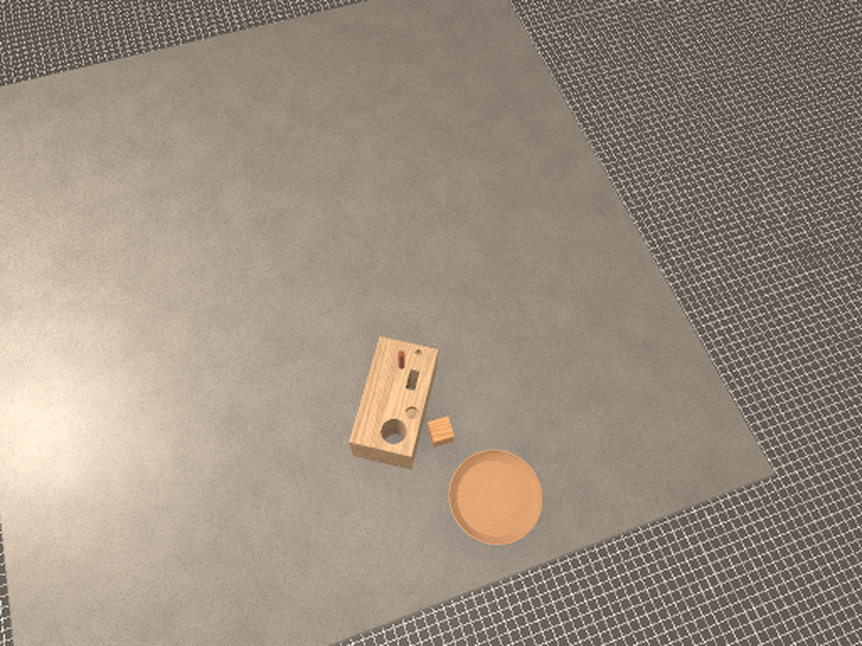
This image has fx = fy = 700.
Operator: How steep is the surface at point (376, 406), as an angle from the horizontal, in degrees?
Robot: 0
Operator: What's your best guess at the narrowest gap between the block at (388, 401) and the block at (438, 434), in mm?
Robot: 8
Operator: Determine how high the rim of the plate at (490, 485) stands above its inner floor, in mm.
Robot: 14
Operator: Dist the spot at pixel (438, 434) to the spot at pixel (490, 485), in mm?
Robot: 106
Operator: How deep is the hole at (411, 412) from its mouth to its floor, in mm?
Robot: 11
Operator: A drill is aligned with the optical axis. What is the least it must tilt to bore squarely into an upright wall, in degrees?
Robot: 65
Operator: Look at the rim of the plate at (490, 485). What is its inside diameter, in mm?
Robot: 131
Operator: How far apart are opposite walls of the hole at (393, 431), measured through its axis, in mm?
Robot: 36
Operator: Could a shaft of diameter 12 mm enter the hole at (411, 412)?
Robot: yep
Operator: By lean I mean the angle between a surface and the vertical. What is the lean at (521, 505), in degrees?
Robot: 90
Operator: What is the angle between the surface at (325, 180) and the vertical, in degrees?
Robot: 90
